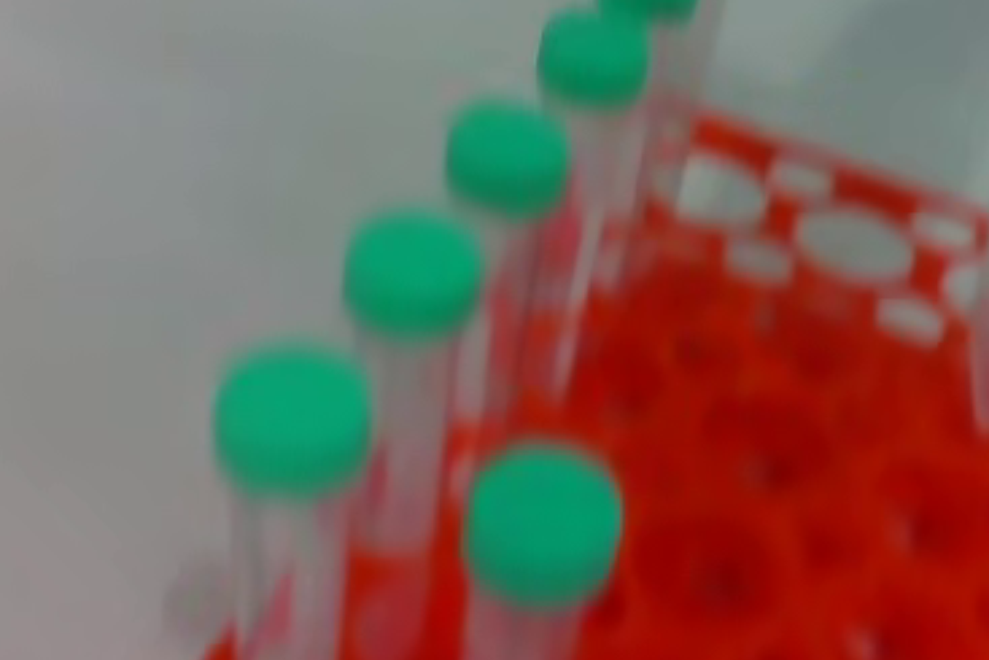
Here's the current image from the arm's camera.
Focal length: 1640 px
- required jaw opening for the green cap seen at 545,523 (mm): 20
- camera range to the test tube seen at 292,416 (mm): 218
